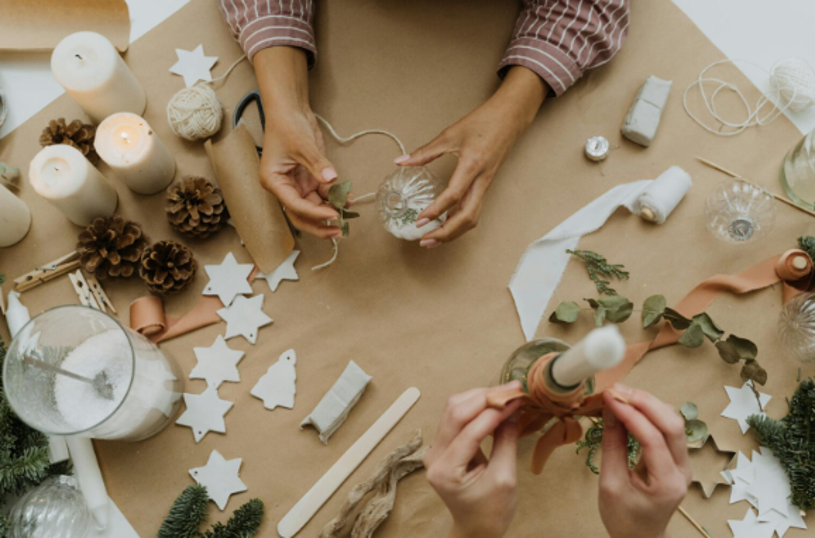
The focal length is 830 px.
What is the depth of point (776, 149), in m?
0.80
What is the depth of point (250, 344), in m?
0.76
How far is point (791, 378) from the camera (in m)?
0.75
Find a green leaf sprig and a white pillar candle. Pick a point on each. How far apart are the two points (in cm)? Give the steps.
Green leaf sprig: pixel (678, 323), depth ≈ 73.7 cm
White pillar candle: pixel (96, 76), depth ≈ 73.7 cm
Offset in the image plane ≈ 56.0 cm
Depth offset = 73.7 - 73.7 = 0.0 cm
Total distance = sqrt(offset in the image plane^2 + depth offset^2) = sqrt(56.0^2 + 0.0^2) = 56.0 cm
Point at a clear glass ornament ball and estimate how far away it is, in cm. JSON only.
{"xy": [408, 202], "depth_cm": 73.6}
